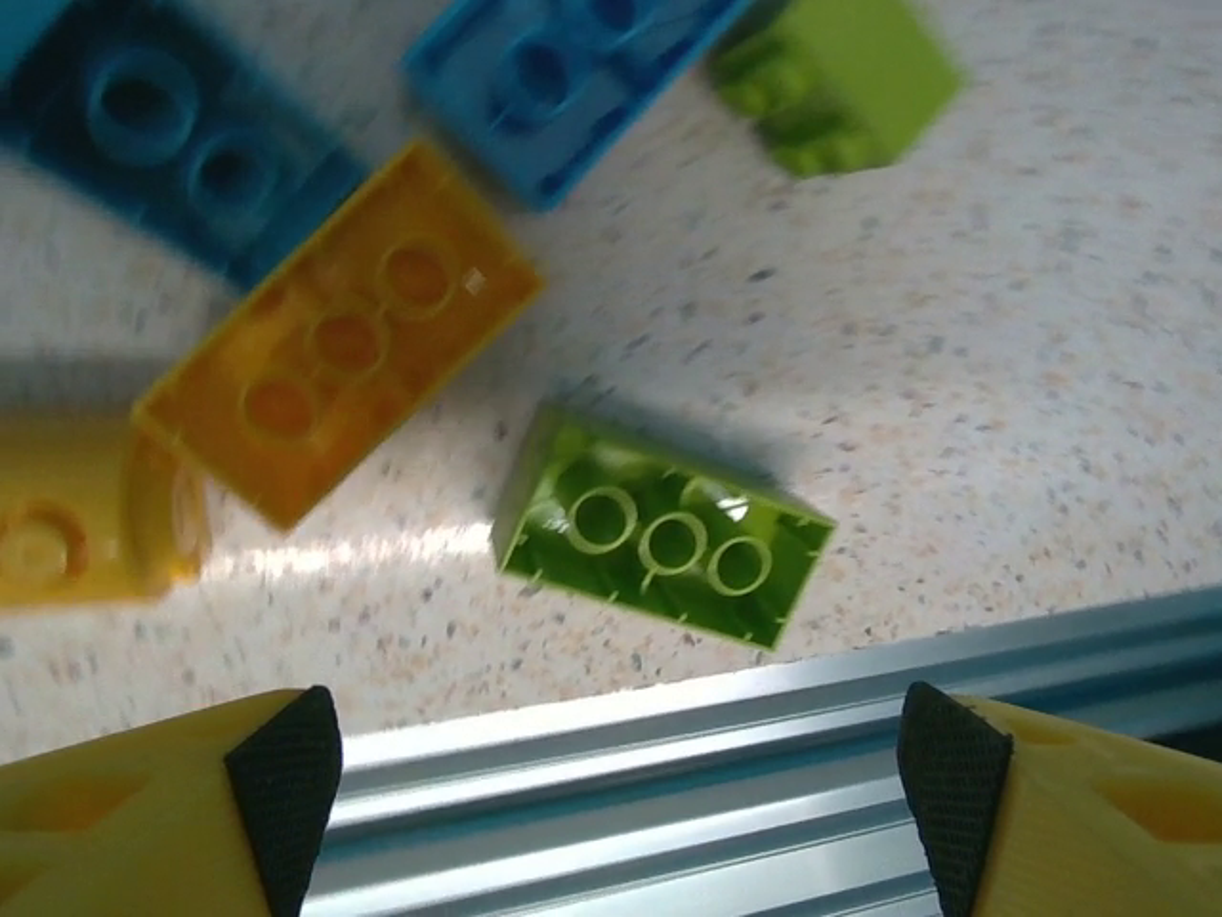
**Question:** If the blue brick near (128, 100) had been mistakenly moved to exactly where the lime green brick near (613, 516) is, which way would it need to go back in the image, right or left?
A) left
B) right
**Answer:** A)

**Question:** If the image were flipped only top to bottom, which side of the lime green brick near (613, 516) would the blue brick near (128, 100) be on, left or right?
A) right
B) left
**Answer:** B)

